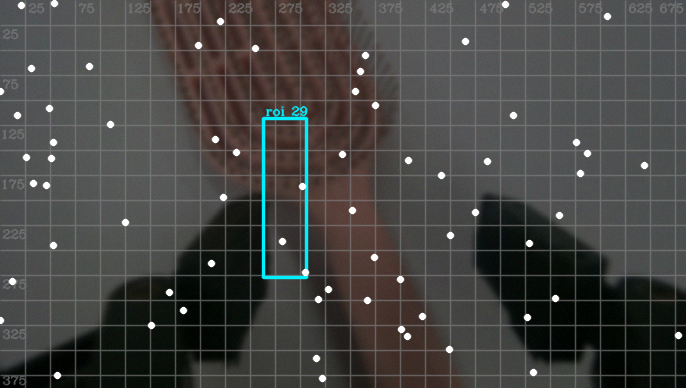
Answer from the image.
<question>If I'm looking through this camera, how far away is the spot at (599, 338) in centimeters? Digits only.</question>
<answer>6.3</answer>
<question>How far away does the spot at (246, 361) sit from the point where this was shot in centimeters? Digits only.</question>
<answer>12.4</answer>
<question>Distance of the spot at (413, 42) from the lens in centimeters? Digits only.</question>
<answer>16.1</answer>
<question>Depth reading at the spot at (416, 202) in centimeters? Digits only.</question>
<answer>14.5</answer>
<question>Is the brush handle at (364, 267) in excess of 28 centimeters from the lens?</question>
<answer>No</answer>
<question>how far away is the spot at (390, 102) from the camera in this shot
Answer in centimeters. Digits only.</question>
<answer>15.3</answer>
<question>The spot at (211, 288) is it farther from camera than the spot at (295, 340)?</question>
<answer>No</answer>
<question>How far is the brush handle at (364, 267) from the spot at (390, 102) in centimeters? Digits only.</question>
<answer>7.5</answer>
